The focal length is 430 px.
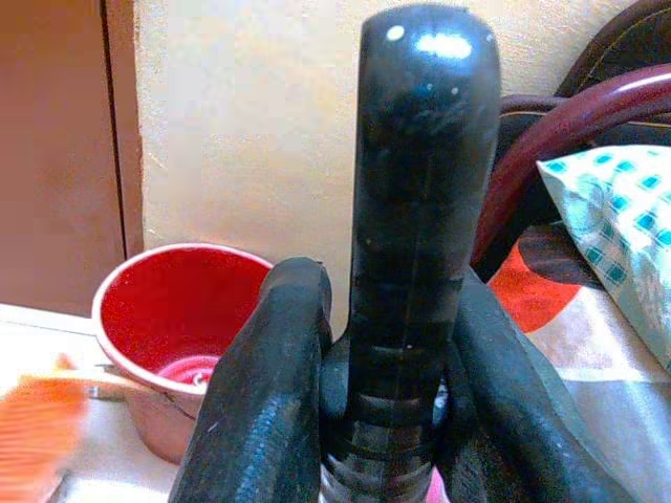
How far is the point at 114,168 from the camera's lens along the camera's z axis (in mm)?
614

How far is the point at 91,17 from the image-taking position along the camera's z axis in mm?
489

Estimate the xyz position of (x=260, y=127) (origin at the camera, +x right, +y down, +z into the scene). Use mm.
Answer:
(-102, -157, 562)

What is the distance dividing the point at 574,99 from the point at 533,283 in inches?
7.74

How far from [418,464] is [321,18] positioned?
19.73 inches

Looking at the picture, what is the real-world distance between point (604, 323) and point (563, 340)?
37 millimetres

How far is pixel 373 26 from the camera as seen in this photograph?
51 millimetres

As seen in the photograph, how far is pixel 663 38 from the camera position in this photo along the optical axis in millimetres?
448

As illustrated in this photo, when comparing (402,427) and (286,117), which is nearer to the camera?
(402,427)

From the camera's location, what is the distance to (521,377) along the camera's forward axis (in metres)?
0.06

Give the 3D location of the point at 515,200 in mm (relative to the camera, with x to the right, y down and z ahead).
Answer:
(200, -49, 468)

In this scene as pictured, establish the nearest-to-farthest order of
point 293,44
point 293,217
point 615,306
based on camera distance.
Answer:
point 615,306 → point 293,44 → point 293,217

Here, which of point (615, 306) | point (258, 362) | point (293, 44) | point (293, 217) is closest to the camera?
point (258, 362)

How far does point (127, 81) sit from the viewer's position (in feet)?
1.75

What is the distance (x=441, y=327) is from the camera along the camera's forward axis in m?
0.06

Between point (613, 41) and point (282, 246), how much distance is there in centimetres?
51.2

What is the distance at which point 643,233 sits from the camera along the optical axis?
13.47 inches

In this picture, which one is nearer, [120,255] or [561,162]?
[561,162]

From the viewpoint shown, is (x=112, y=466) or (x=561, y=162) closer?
(x=561, y=162)

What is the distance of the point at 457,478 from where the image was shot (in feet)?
0.21

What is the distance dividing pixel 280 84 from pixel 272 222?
219 mm

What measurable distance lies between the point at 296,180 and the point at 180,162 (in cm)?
16.8

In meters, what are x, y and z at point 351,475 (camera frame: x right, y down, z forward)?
(0.003, 0.039, 0.070)
